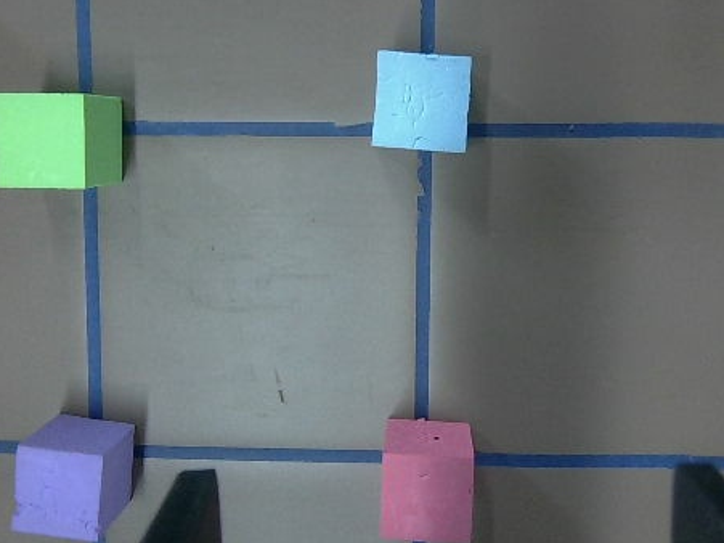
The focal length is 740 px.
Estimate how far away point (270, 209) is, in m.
0.53
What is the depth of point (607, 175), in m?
0.52
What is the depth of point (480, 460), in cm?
53.9
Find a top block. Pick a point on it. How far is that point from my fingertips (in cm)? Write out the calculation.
Where the fingertips would meet: pixel (440, 482), depth ≈ 16.0 cm
Top block: pixel (55, 140), depth ≈ 47.0 cm
Forward = object depth - fingertip depth = 47.0 - 16.0 = 31.0 cm
Right of the fingertips ≈ -21.9 cm
Down from the fingertips ≈ -10.5 cm
Total distance = sqrt(forward^2 + right^2 + down^2) = sqrt(31.0^2 + (-21.9)^2 + (-10.5)^2) = 39.4 cm
